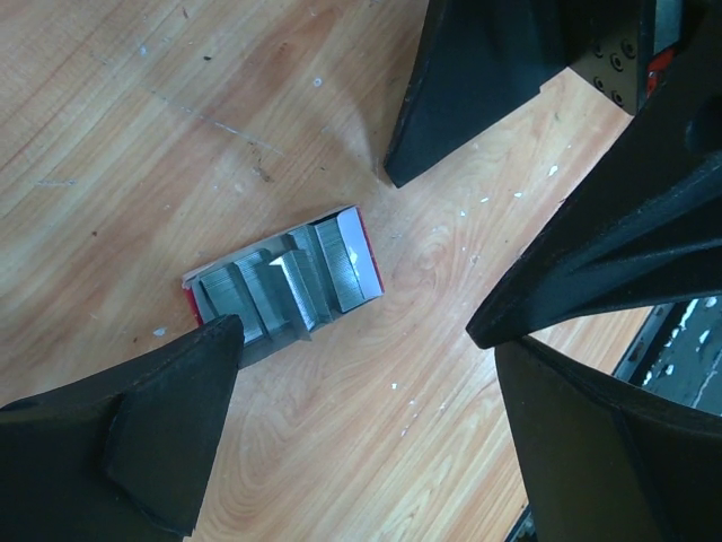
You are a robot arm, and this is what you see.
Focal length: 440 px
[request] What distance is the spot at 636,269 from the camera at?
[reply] About 109 millimeters.
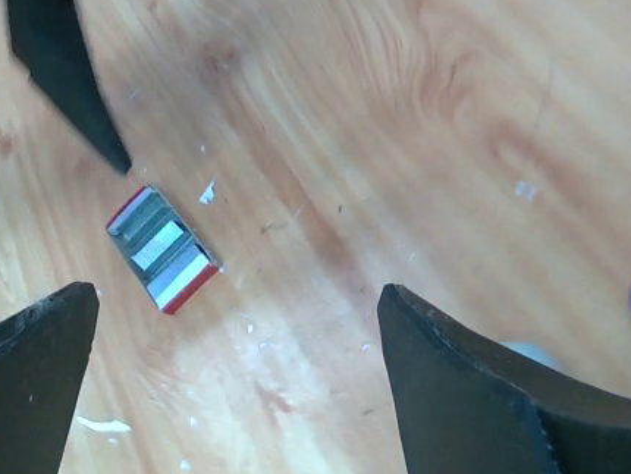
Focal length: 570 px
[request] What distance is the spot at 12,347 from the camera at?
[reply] About 97 millimeters.
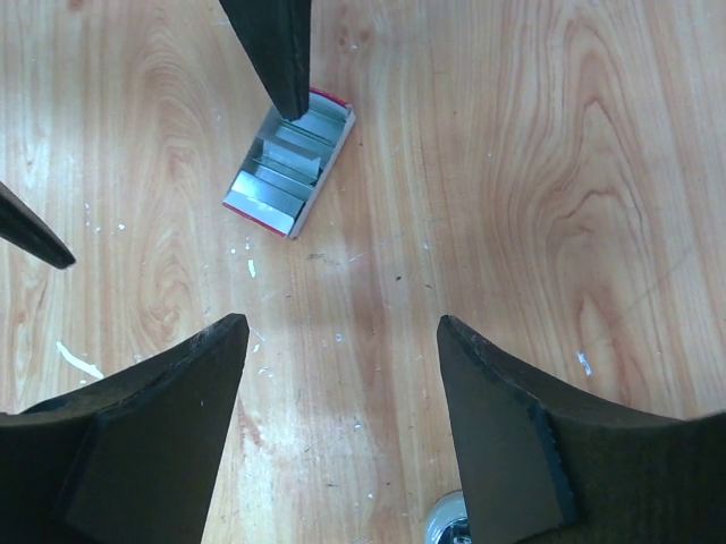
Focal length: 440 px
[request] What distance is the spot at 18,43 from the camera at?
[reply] About 261 millimeters.
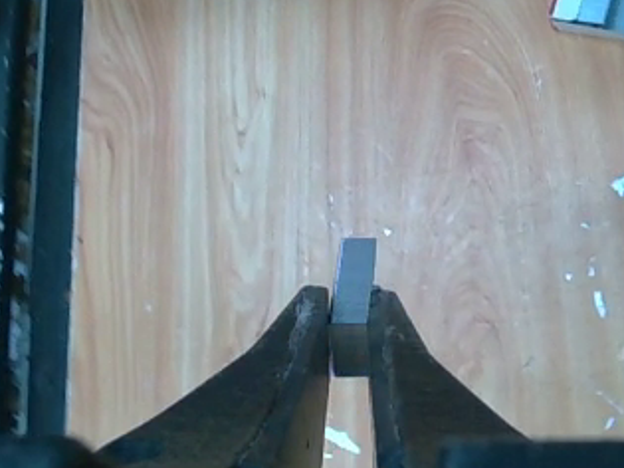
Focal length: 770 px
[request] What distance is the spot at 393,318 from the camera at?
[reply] About 126 millimeters.
